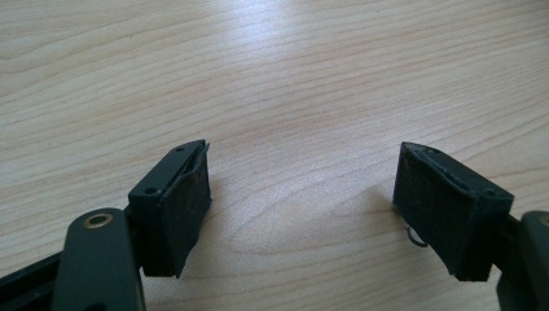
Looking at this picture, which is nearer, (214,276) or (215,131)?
(214,276)

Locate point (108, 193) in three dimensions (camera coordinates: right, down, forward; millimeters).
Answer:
(-66, 15, 110)

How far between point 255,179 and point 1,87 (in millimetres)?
131

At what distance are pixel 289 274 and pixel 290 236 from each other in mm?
13

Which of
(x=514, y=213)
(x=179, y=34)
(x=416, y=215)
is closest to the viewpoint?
(x=416, y=215)

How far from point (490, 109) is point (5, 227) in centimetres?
20.9

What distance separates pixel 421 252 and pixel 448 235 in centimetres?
3.7

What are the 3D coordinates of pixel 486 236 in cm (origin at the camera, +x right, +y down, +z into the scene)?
(4.8, 1.8, 6.3)

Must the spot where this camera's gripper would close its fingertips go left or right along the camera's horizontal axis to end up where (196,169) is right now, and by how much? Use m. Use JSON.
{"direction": "left", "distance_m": 0.032}

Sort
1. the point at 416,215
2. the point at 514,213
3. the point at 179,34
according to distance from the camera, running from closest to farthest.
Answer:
the point at 416,215, the point at 514,213, the point at 179,34

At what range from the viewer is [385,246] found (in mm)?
103

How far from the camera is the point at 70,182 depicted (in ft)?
0.369

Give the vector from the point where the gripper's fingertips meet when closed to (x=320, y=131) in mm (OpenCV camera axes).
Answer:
(10, -13, 13)

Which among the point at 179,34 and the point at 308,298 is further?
the point at 179,34

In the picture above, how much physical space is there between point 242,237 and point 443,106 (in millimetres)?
109

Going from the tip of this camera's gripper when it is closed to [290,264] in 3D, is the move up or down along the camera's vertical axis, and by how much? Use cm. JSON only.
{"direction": "down", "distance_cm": 3.7}

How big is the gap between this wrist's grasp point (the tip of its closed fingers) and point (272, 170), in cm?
1.2

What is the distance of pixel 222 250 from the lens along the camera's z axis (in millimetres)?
101

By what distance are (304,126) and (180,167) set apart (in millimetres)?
66

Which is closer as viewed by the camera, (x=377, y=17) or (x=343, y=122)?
(x=343, y=122)

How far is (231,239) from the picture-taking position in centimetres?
10.3

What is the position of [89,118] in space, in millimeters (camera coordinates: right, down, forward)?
(-83, -17, 126)

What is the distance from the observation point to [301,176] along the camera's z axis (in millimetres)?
115

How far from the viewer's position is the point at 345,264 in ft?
0.327

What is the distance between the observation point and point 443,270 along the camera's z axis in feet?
0.325

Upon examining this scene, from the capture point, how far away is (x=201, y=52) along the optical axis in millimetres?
145

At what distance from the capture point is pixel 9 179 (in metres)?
0.113
